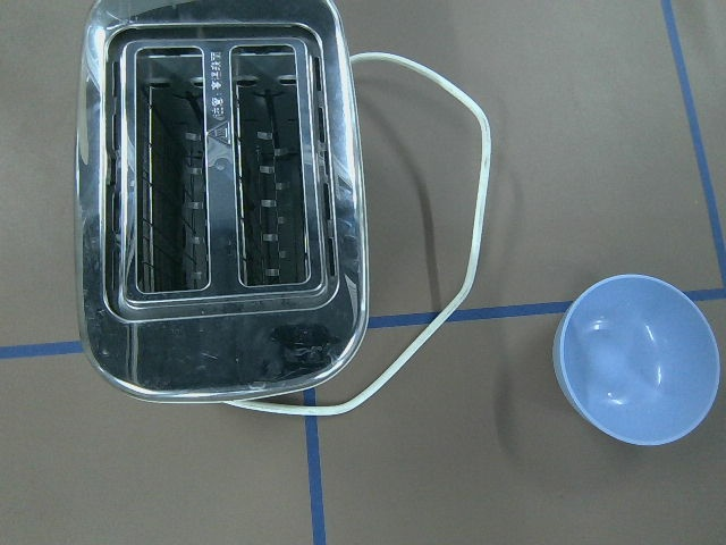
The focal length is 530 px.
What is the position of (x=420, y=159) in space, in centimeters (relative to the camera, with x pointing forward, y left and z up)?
(49.5, -5.4, 10.8)

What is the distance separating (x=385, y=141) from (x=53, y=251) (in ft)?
1.009

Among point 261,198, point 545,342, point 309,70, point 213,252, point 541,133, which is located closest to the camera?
point 213,252

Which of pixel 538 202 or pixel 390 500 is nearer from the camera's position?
pixel 390 500

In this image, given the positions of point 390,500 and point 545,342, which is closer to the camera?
point 390,500

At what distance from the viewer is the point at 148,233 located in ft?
0.976

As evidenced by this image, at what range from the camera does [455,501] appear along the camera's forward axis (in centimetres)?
44.3

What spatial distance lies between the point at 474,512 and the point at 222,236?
1.054 ft

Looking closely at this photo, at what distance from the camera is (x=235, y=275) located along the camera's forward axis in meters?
0.276

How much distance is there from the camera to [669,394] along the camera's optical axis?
44.9cm

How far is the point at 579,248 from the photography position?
0.494 m

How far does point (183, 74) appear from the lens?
31.8 cm

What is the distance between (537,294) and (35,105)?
1.591 ft

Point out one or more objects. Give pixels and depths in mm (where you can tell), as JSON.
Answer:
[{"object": "white cord", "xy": [479, 207]}, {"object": "chrome toaster", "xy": [216, 193], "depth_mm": 284}]

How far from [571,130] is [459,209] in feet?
0.462

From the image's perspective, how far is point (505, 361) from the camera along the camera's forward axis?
0.469 meters

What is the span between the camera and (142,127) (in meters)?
0.305

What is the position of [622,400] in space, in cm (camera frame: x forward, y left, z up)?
(46.2, -22.8, -11.0)
